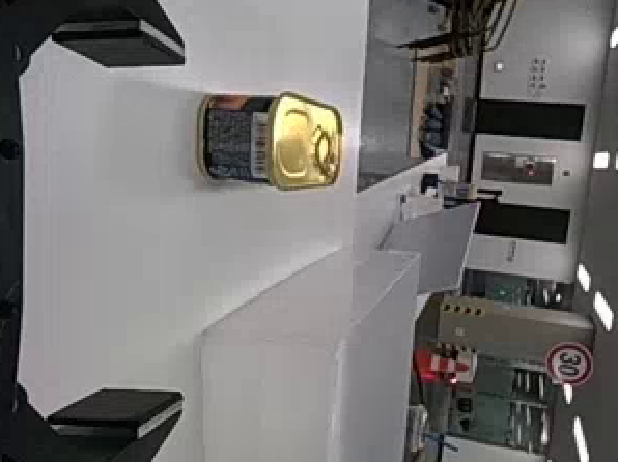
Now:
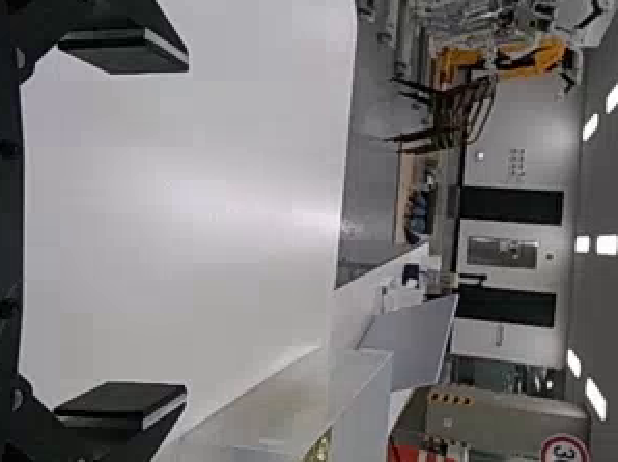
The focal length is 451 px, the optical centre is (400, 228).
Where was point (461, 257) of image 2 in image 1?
[476, 173]
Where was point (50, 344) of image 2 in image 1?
[45, 217]
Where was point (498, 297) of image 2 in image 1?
[512, 213]
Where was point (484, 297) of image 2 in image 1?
[498, 213]
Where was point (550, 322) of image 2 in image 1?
[563, 238]
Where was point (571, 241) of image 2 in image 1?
[589, 157]
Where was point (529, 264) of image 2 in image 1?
[545, 180]
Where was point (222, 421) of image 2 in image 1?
[248, 314]
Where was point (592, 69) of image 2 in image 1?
out of view
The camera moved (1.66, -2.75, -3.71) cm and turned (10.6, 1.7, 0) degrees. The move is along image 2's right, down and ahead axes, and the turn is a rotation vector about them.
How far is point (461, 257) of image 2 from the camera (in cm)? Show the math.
Same point in image 1: (476, 173)
Lens distortion: small
Without the rotation = (476, 173) rotated by (-10.6, -1.7, 0) degrees = (462, 257)
Shift in x = 462 - 461 = 1 px, too small to triangulate
Depth ≈ 1010.8 cm
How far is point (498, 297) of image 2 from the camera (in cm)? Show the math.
Same point in image 1: (512, 213)
Lens distortion: small
Without the rotation = (512, 213) rotated by (-10.6, -1.7, 0) degrees = (499, 297)
Shift in x = 499 - 498 = 1 px, too small to triangulate
Depth ≈ 997.3 cm
